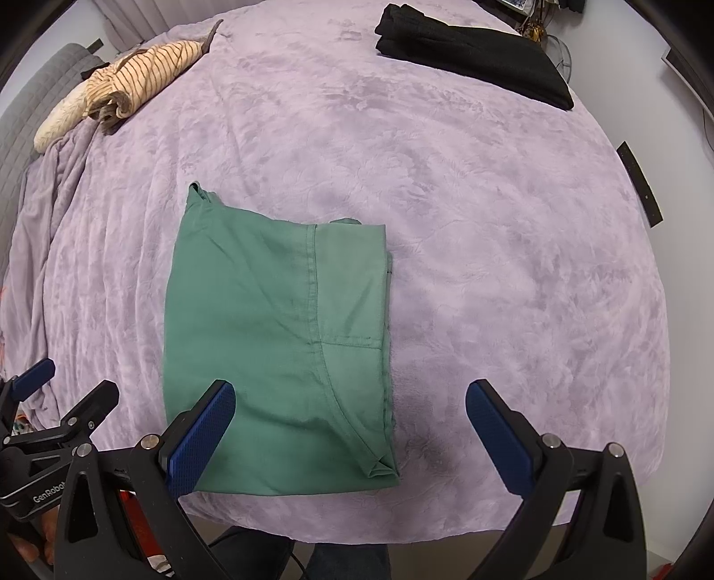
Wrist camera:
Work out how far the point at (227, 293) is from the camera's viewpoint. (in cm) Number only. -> 26.1
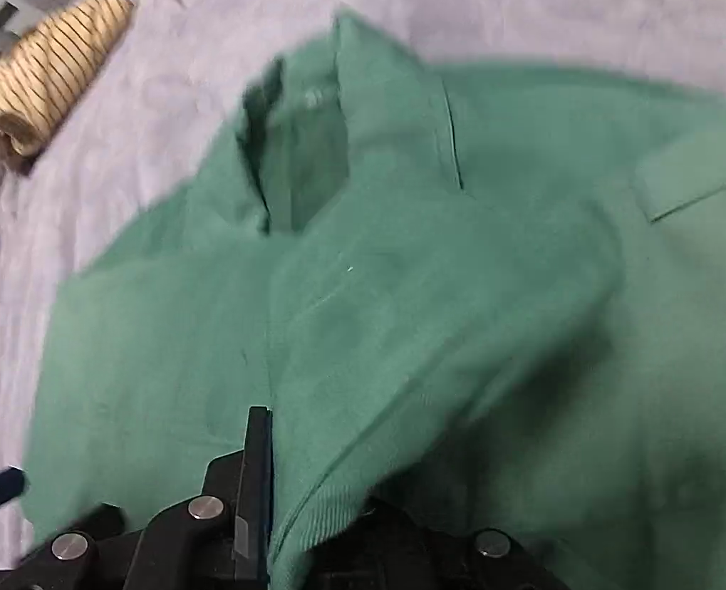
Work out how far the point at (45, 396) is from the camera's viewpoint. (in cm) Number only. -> 27.5
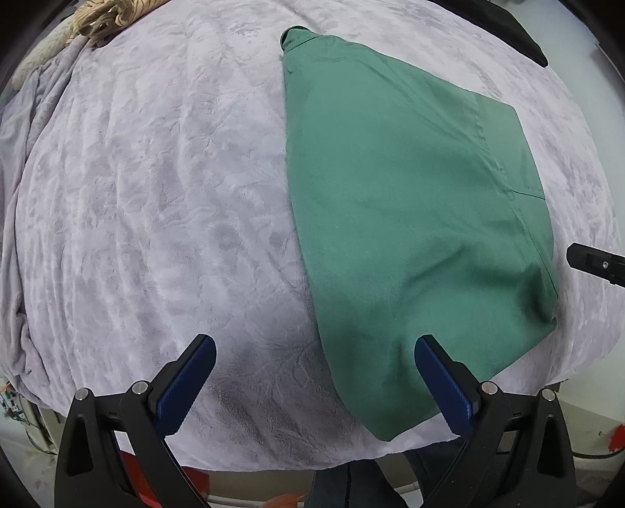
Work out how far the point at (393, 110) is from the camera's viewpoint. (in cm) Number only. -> 14.9
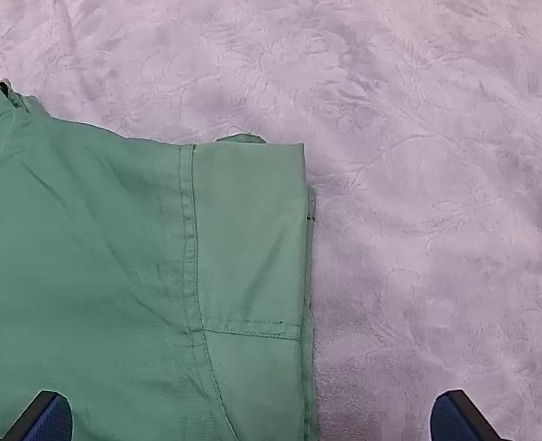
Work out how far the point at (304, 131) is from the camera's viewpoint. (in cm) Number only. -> 32.5
